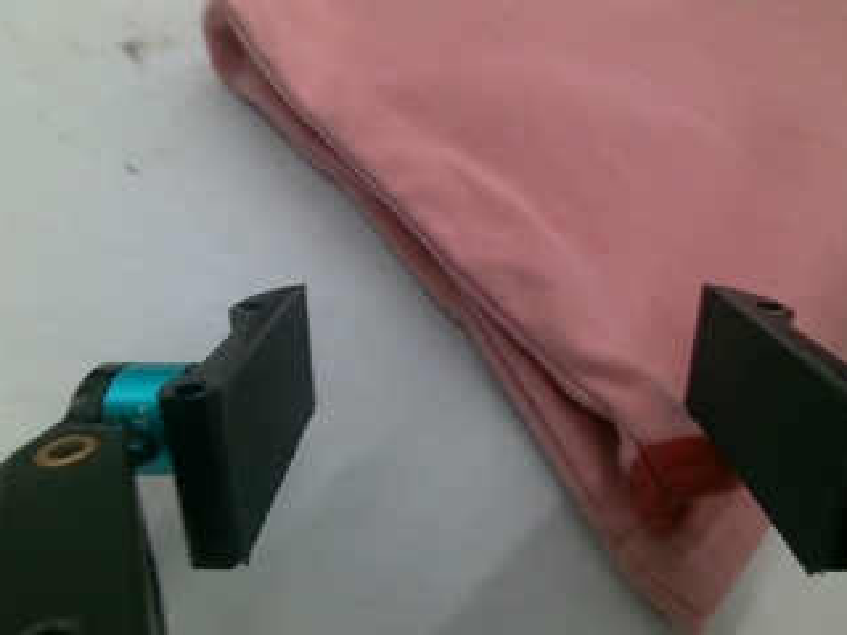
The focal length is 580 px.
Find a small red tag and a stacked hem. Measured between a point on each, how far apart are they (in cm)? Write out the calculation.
Small red tag: at (681, 466), depth ≈ 9.4 cm
Stacked hem: at (551, 384), depth ≈ 10.4 cm
Offset across the image ≈ 2.3 cm
Depth offset = 10.4 - 9.4 = 1.0 cm
Distance = √(offset across the image² + depth offset²) = √(2.3² + 1.0²) = 2.5 cm
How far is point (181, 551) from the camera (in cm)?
10.1
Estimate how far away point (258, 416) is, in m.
0.07
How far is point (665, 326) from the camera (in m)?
0.12
